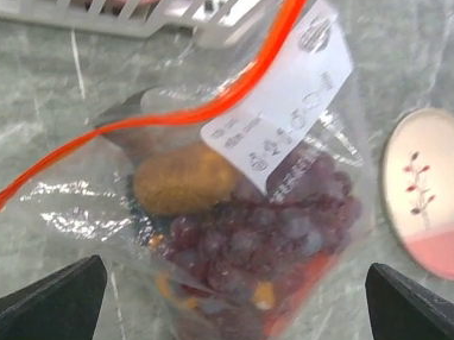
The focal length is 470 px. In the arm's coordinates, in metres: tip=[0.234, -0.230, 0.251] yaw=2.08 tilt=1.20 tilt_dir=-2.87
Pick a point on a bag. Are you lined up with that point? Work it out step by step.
Bag: at (232, 191)
Spot straight below the gripper: (78, 304)
Offset right in the image ~ 0.059 m
Offset up in the image ~ 0.066 m
Image right, in the arm's axes = (cos(yaw), sin(yaw)) = (cos(2.08), sin(2.08)) = (-0.487, 0.873)
Image up, in the arm's axes = (-sin(yaw), cos(yaw)) = (-0.873, -0.487)
Move = offset right * image right + offset up * image up = 0.059 * (-0.487, 0.873) + 0.066 * (-0.873, -0.487) = (-0.086, 0.019) m
Goal = tip + move = (0.234, -0.230) + (-0.086, 0.019) = (0.148, -0.211) m
Length of the move = sqrt((-0.086)**2 + 0.019**2) = 0.088 m
Lined up (within 0.02 m)? 0.088 >= 0.02, so no
